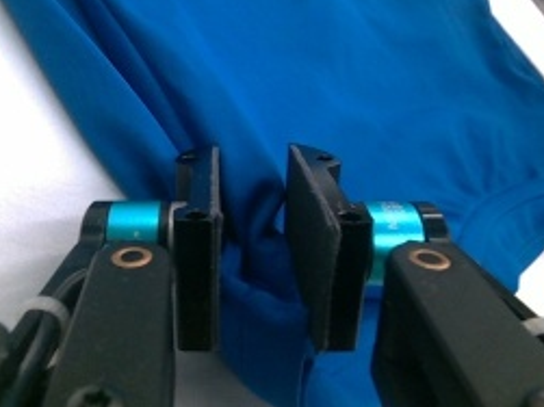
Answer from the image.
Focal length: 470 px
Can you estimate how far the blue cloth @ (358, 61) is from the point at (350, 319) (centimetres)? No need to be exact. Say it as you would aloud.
Fifteen centimetres
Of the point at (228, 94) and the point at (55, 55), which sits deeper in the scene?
The point at (228, 94)
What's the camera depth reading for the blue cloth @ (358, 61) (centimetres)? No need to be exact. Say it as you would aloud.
Twenty-one centimetres
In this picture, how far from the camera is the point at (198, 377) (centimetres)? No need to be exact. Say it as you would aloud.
Eleven centimetres
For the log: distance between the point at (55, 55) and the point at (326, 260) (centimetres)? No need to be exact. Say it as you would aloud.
Nine centimetres
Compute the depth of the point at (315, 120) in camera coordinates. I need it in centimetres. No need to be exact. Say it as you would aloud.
Eighteen centimetres
